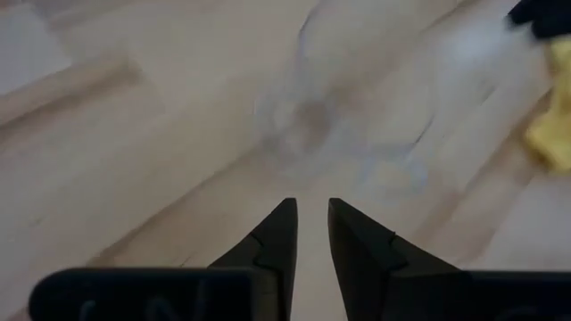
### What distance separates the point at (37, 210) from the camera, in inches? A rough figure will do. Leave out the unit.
6

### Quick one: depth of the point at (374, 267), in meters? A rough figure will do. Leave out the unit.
0.06

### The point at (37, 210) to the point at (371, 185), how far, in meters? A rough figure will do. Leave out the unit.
0.20

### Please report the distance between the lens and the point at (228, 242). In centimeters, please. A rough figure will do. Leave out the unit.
17

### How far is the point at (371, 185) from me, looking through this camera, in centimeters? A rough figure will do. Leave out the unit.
22

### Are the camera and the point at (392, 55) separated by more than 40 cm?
no

